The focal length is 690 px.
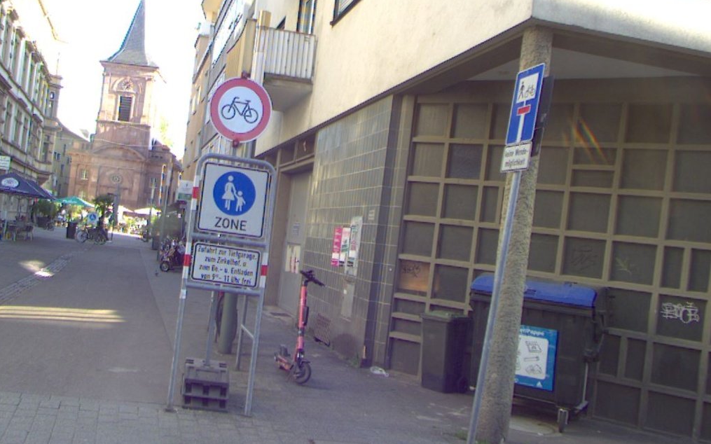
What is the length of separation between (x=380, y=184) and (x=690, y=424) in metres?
4.37

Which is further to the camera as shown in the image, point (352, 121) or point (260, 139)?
point (352, 121)

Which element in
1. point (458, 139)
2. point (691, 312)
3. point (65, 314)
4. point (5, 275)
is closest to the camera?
point (691, 312)

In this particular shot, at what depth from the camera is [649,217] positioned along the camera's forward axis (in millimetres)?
8227

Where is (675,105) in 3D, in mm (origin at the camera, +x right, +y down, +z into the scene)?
(3406, -1218, 8195)

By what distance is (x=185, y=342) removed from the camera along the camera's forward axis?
9536 mm

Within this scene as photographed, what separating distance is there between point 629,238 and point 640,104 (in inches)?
56.7

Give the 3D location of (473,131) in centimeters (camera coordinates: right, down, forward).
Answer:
(144, -111, 915)

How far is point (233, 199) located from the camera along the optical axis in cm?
596

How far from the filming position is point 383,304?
9.40 m

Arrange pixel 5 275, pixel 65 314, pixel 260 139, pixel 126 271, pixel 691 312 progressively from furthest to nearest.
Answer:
pixel 126 271
pixel 5 275
pixel 65 314
pixel 691 312
pixel 260 139

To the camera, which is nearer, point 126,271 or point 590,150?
point 590,150

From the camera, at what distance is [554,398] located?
289 inches

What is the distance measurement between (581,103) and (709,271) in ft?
7.27

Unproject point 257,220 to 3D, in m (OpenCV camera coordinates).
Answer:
(-0.87, -0.02, 6.02)

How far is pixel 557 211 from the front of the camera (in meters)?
8.63

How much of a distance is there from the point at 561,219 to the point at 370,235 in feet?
8.08

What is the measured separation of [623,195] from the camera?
8302 millimetres

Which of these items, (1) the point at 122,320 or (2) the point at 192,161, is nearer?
(1) the point at 122,320

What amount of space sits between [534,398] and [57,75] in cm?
5833

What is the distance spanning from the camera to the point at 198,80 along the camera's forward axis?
1708 inches

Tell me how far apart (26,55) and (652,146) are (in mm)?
45178

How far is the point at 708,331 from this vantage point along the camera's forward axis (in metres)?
7.87
